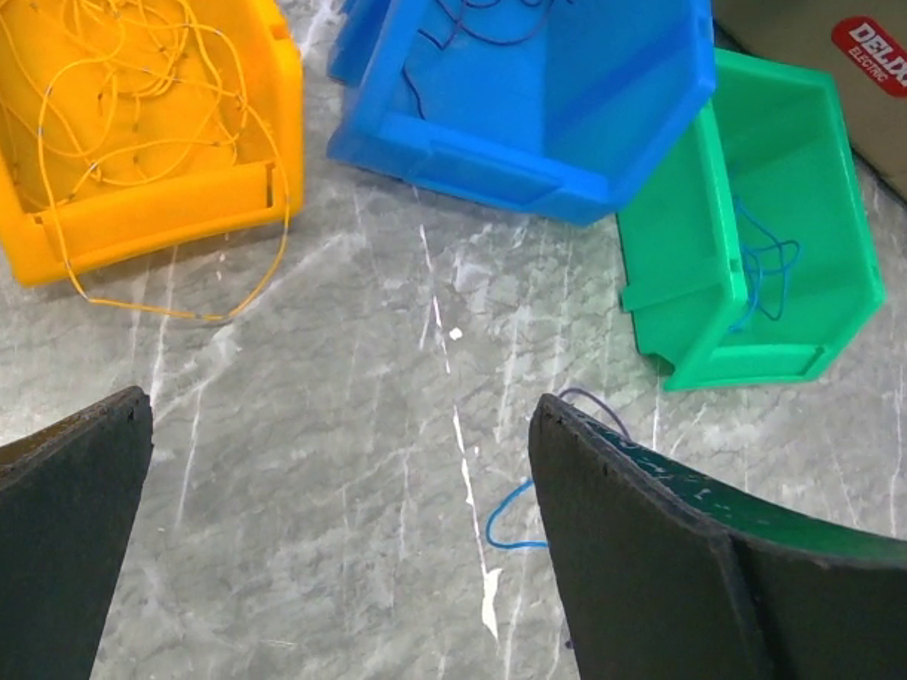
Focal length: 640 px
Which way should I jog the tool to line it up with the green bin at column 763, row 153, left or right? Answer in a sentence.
The side of the gripper that the green bin at column 763, row 153 is on is the right.
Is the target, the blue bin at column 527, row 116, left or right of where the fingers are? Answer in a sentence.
The blue bin at column 527, row 116 lies to the gripper's right.
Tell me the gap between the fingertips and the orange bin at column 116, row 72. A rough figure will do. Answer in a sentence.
The straight-line distance between the gripper tips and the orange bin at column 116, row 72 is 23 centimetres.
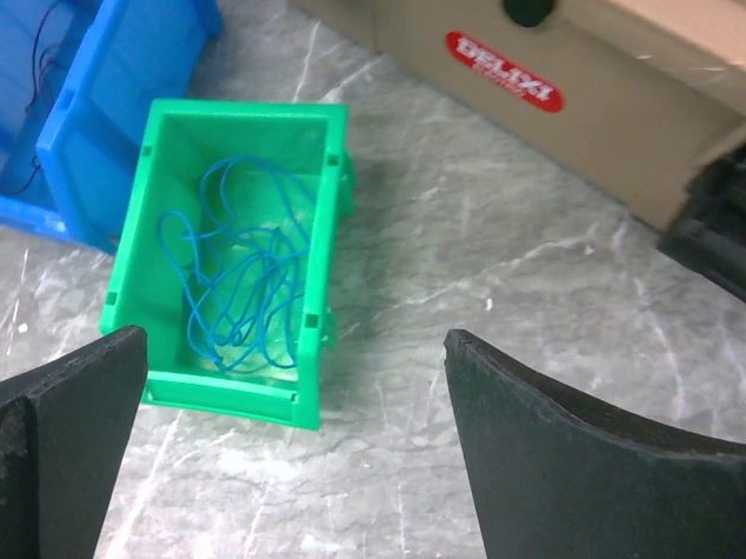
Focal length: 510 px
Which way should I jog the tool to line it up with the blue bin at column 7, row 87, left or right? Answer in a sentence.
The side of the gripper that the blue bin at column 7, row 87 is on is the left.
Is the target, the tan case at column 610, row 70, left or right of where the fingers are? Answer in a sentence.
The tan case at column 610, row 70 lies to the gripper's right.
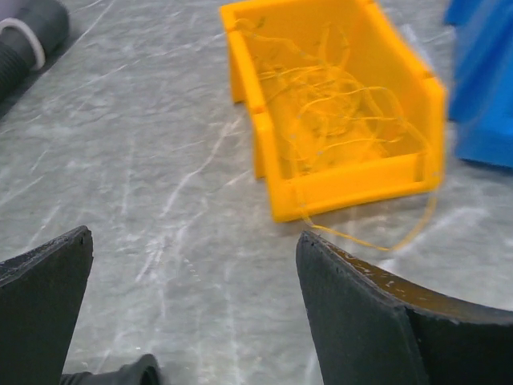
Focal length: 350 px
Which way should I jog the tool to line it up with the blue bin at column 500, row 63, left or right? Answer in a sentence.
The side of the gripper that the blue bin at column 500, row 63 is on is the right.
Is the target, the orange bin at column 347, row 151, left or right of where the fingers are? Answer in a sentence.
The orange bin at column 347, row 151 lies to the gripper's right.
